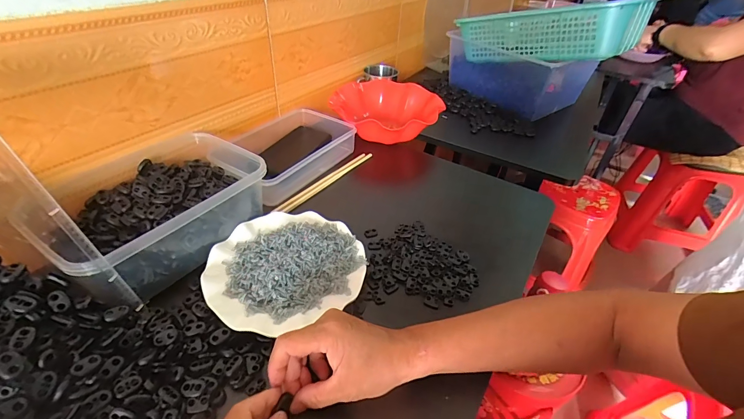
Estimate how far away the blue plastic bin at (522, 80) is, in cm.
86.4
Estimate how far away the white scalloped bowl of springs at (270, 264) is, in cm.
42.8
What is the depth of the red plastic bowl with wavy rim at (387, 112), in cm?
73.8
